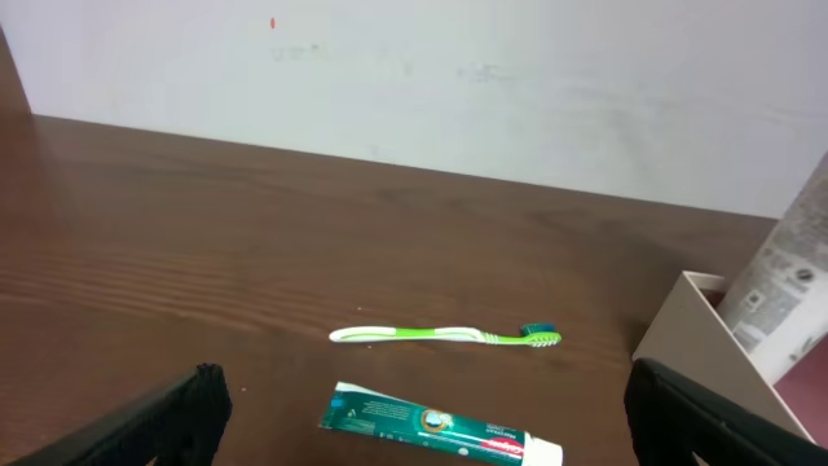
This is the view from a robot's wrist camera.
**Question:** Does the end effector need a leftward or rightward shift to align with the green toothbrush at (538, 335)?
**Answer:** right

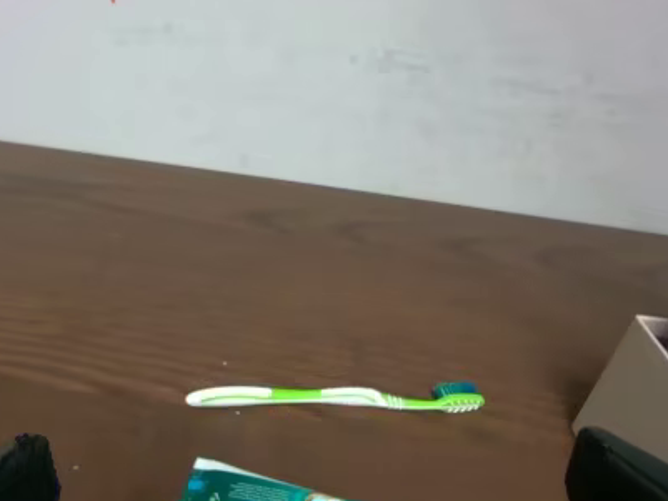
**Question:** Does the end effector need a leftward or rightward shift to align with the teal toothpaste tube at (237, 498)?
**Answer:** left

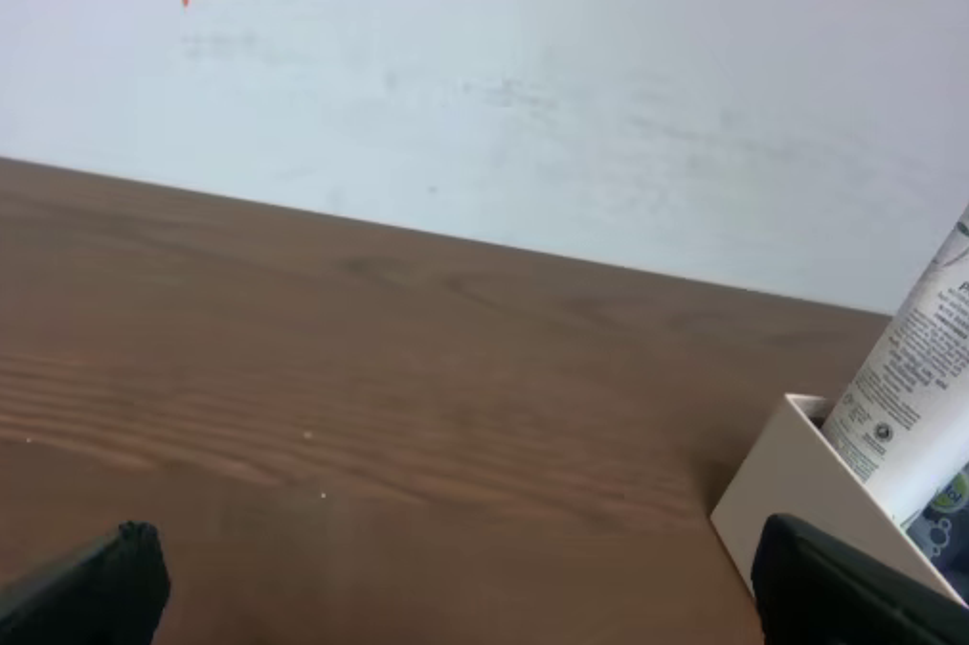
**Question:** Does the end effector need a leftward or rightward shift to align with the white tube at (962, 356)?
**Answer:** right

